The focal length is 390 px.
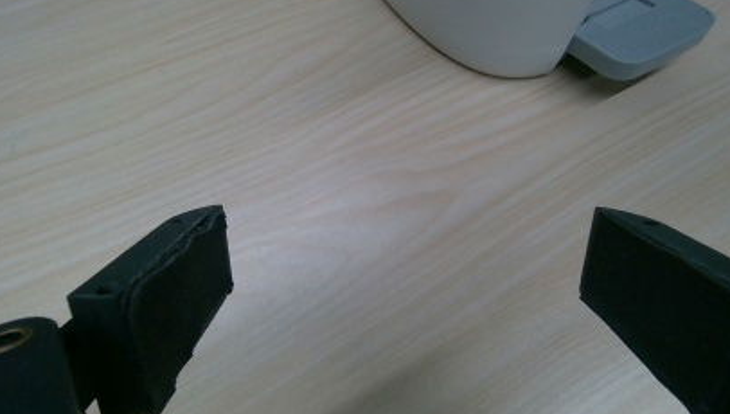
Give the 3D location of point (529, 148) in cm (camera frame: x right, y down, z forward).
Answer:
(8.4, -3.0, 19.8)

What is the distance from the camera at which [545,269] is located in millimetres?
167

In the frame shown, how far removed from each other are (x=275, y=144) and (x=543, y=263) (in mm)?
142

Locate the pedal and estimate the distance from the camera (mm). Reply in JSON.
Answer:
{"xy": [637, 27], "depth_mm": 196}

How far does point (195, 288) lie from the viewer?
0.254 feet

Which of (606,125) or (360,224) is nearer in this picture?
(360,224)

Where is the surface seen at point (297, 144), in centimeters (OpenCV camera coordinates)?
(-3.5, -3.3, 20.5)

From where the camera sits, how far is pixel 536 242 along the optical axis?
173 mm

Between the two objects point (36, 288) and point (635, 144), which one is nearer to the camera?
point (36, 288)

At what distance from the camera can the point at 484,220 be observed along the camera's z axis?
0.588ft

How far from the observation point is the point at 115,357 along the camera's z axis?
0.06 metres

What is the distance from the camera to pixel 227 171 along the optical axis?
199mm

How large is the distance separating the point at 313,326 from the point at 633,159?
17.4cm

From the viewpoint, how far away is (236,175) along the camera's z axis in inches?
7.78

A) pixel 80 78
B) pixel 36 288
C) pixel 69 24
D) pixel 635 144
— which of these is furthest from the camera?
pixel 69 24

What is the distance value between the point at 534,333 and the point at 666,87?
0.17 m

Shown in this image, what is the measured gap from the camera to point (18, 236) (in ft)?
0.61

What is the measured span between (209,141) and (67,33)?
0.15 metres
